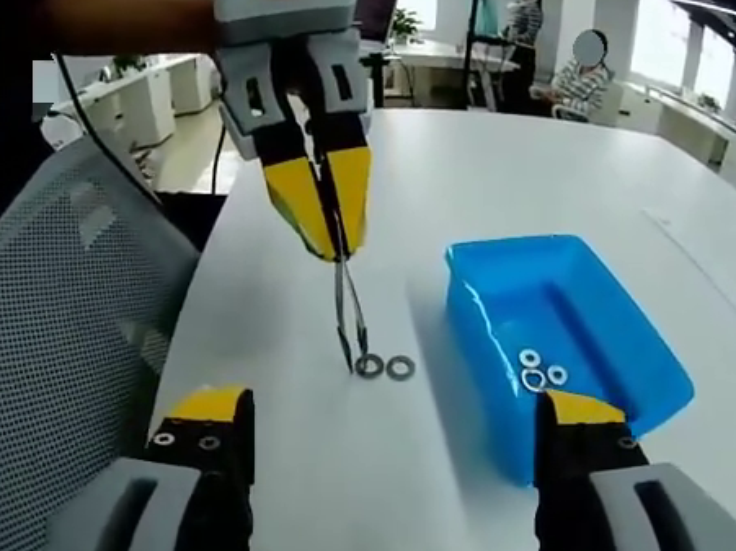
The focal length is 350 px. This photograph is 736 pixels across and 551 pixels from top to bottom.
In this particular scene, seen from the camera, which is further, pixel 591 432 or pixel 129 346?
pixel 129 346

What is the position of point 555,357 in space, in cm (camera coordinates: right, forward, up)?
(13.4, 21.9, -6.3)

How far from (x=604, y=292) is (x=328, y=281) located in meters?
0.222

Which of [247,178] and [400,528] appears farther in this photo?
[247,178]

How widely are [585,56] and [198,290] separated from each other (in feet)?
7.465

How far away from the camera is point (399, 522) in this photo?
148 millimetres

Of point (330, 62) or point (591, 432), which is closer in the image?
point (591, 432)

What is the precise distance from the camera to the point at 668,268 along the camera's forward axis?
0.289 meters

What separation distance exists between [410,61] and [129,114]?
103.93 inches

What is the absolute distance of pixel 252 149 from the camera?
5.82 inches

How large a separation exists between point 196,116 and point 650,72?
19.840 feet

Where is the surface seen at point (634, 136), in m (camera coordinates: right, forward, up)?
(0.770, 0.721, 0.390)

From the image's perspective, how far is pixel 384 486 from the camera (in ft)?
0.539

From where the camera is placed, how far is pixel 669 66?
111.22 inches

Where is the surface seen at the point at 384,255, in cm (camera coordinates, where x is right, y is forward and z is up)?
(1.5, 31.6, 1.9)

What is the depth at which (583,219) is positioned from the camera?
366mm

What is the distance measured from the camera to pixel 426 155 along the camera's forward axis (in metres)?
0.496

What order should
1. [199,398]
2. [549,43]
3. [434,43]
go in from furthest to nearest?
[549,43] > [434,43] > [199,398]

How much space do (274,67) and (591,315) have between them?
0.279m

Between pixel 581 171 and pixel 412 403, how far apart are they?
1.616 ft

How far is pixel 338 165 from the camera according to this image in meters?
0.148

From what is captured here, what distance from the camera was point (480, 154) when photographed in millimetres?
508

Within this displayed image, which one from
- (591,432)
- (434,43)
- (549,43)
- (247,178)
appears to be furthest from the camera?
(549,43)
